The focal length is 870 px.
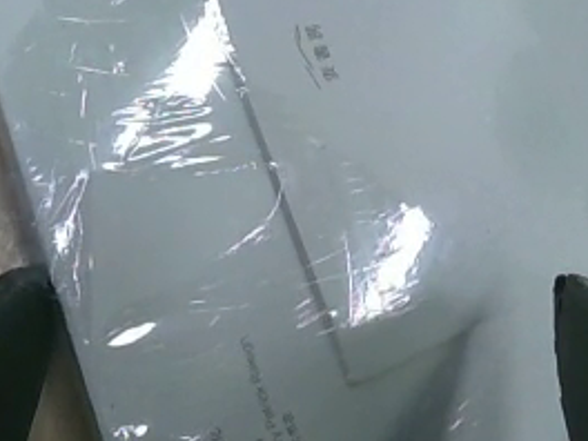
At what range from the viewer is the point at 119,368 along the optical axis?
0.142 m

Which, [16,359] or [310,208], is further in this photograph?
[310,208]

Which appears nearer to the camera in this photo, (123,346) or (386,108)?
(123,346)

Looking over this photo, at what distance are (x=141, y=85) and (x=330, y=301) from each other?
0.050 meters

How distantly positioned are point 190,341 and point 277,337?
0.60 inches

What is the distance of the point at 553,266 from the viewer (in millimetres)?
175

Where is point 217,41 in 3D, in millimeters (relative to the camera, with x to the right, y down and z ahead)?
(-14, -32, 154)

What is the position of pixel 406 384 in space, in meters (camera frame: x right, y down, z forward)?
(0.021, 0.029, 0.159)

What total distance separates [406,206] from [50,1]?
0.073 metres

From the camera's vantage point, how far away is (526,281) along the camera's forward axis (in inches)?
6.76

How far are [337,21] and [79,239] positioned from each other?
63mm

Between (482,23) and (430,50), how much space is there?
0.048ft

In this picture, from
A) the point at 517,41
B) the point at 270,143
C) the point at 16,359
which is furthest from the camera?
the point at 517,41

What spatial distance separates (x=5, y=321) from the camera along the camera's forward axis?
5.15 inches

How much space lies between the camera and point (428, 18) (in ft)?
0.560

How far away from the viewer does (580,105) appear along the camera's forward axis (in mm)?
182

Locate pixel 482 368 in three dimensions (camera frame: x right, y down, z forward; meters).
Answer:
(0.036, 0.028, 0.166)

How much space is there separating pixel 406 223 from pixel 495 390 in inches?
1.43

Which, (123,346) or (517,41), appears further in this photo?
(517,41)

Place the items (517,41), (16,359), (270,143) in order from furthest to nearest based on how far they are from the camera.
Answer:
(517,41) > (270,143) > (16,359)

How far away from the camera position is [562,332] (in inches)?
5.57

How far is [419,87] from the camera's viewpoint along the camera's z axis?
16.8cm

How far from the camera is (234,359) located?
14.9 cm
